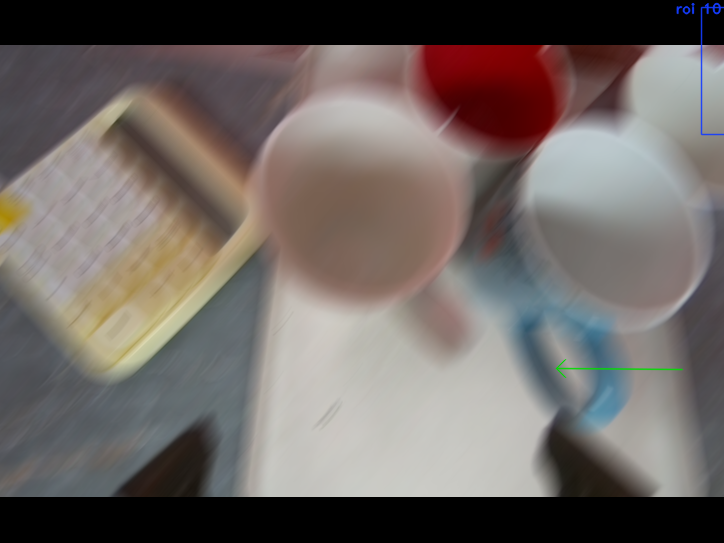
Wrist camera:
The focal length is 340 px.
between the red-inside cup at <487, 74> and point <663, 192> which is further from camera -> The red-inside cup at <487, 74>.
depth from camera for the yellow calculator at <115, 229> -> Approx. 20 centimetres.
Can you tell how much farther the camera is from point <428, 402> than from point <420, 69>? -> Approx. 4 centimetres.
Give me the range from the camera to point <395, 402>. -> Approx. 21 centimetres.
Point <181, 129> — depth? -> Approx. 21 centimetres.
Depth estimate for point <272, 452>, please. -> Approx. 20 centimetres.
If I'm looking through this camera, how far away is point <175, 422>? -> Approx. 21 centimetres.
